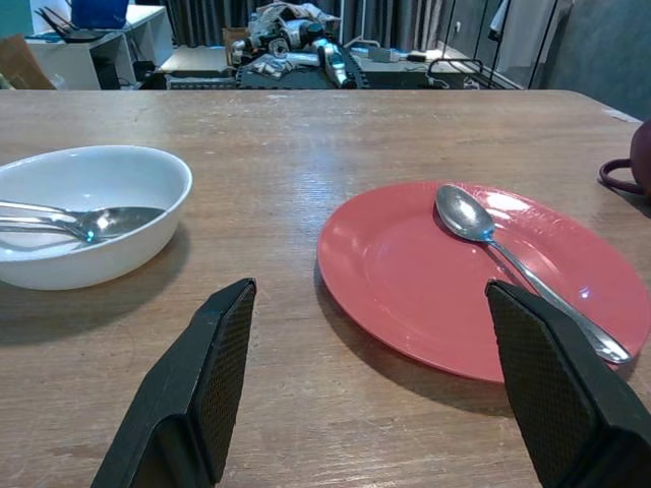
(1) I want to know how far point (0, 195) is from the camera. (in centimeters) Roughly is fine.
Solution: 28
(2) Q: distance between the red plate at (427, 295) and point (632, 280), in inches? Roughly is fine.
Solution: 5
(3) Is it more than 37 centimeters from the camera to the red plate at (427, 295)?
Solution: No.
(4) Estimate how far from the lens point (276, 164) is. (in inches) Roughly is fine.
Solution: 16
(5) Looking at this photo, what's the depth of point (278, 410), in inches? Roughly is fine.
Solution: 7
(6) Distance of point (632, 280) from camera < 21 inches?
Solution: Yes.
